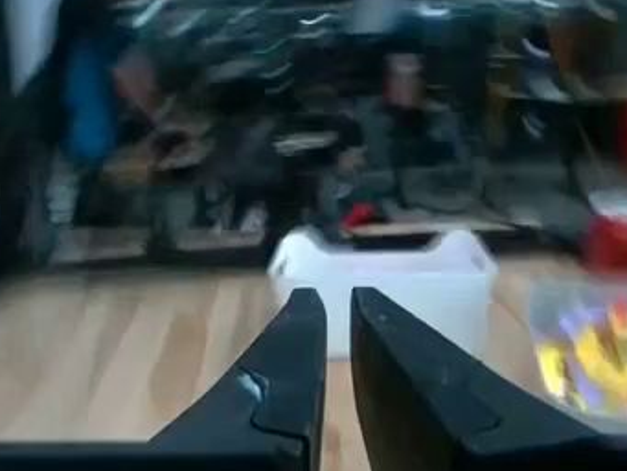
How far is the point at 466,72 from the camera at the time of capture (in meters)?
3.405

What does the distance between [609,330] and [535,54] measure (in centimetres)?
332.8

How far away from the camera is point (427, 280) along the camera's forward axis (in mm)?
508

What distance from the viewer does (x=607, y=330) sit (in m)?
0.426

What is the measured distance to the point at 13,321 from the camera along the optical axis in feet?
2.011

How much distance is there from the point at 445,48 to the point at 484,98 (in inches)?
14.46

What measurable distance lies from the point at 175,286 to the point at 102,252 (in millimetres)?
140

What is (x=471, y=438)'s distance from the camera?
6.2 cm

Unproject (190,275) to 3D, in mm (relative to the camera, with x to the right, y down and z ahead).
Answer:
(-154, 49, 743)

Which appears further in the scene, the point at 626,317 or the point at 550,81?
the point at 550,81

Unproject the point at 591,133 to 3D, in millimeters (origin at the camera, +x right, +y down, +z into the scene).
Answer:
(1641, -607, 3586)

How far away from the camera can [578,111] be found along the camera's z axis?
11.579ft

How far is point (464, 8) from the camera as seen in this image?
10.803 feet

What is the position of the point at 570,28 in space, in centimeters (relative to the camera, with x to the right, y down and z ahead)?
(142.5, -114.9, 333.5)

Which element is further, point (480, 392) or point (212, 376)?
point (212, 376)

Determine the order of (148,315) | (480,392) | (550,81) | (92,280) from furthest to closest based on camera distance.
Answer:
(550,81) → (92,280) → (148,315) → (480,392)

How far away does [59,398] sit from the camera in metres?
0.471

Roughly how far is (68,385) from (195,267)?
292mm

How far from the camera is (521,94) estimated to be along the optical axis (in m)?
3.466

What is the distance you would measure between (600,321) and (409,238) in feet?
1.274

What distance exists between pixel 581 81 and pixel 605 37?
259mm

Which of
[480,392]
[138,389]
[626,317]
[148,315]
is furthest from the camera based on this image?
[148,315]

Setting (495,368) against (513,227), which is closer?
(495,368)
